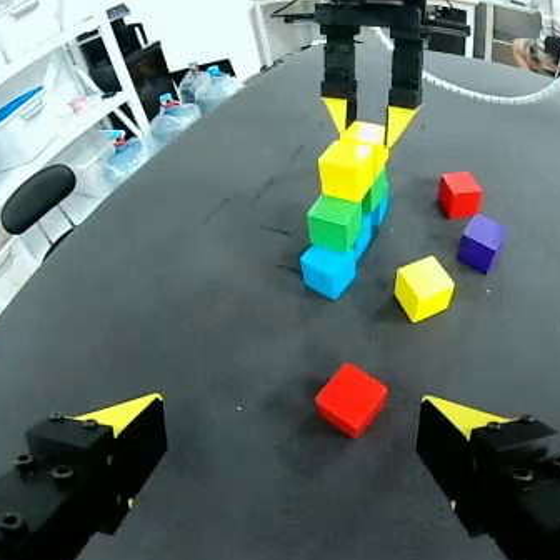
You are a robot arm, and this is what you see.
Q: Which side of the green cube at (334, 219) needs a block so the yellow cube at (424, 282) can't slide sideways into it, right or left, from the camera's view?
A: Right
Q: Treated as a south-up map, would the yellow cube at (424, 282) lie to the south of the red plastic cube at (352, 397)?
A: Yes
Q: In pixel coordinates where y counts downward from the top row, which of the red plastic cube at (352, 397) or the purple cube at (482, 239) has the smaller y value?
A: The purple cube
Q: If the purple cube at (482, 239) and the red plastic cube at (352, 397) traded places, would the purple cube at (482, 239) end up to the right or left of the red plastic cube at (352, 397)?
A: Left
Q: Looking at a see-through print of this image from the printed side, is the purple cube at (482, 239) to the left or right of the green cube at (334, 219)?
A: Right
